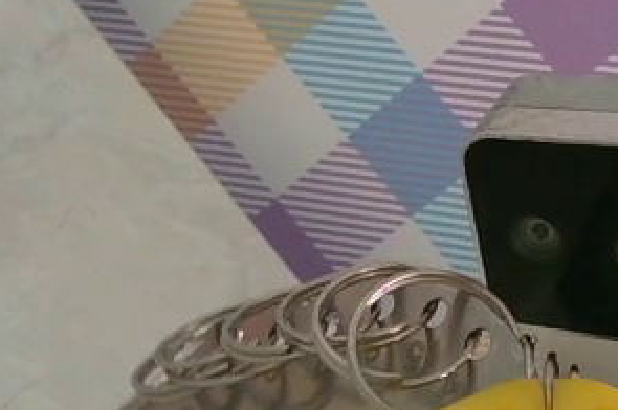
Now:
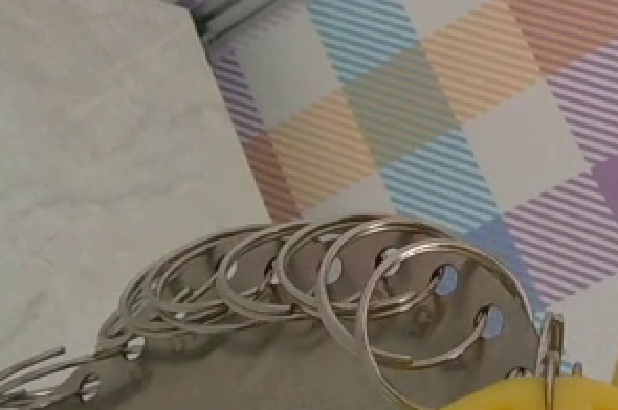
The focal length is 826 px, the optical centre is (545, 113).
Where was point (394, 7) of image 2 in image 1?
out of view
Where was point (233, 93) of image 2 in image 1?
[103, 10]
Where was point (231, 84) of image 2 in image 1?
[97, 2]
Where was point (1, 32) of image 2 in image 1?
out of view
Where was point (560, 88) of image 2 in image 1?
out of view
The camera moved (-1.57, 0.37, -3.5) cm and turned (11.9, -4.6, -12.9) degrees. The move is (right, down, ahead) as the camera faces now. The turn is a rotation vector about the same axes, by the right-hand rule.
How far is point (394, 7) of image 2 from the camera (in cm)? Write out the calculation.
Match in image 1: out of view, so can't triangulate
Estimated depth ≈ 76.4 cm
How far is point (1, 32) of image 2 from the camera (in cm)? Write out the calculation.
Match in image 1: out of view, so can't triangulate
Estimated depth ≈ 51.8 cm
